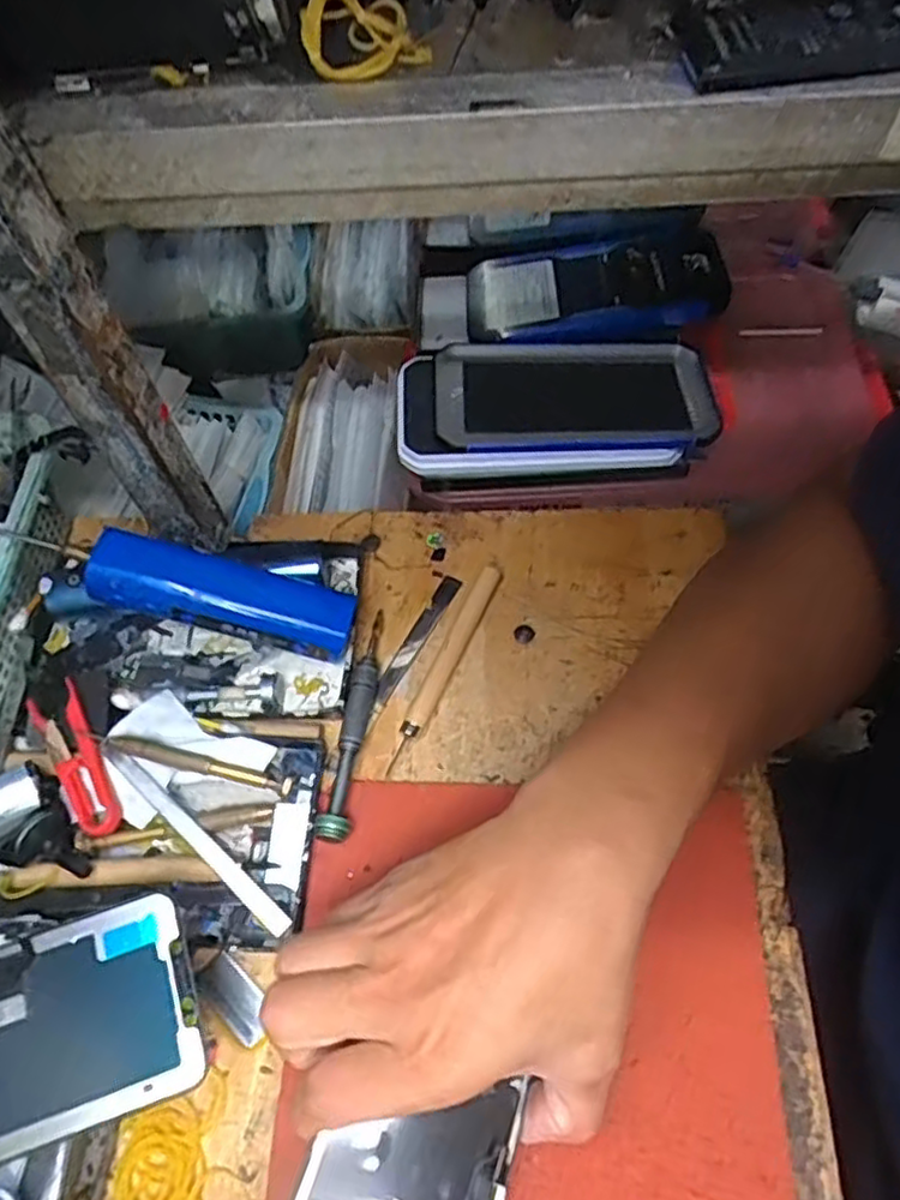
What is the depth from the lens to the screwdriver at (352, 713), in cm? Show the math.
Edge pixels: (382, 616), (327, 842)
Physical span parallel to the image plane: about 12.0 cm
Span in pixels = sqrt((382 - 327)^2 + (842 - 616)^2) = 233 px
Focal length: about 780 px
Depth = focal length * physical span / span in pixels = 780 * 12.0 / 233 = 40.2 cm
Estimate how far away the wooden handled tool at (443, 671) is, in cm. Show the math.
Edge pixels: (494, 565), (387, 776)
Physical span parallel to the image plane: about 12.7 cm
Span in pixels = sqrt((494 - 387)^2 + (776 - 565)^2) = 237 px
Depth = focal length * physical span / span in pixels = 780 * 12.7 / 237 = 41.8 cm
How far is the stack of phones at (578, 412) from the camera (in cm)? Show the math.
Edge pixels: (395, 416), (716, 402)
Physical span parallel to the image plane: about 20.9 cm
Span in pixels = sqrt((716 - 395)^2 + (416 - 402)^2) = 321 px
Depth = focal length * physical span / span in pixels = 780 * 20.9 / 321 = 50.8 cm
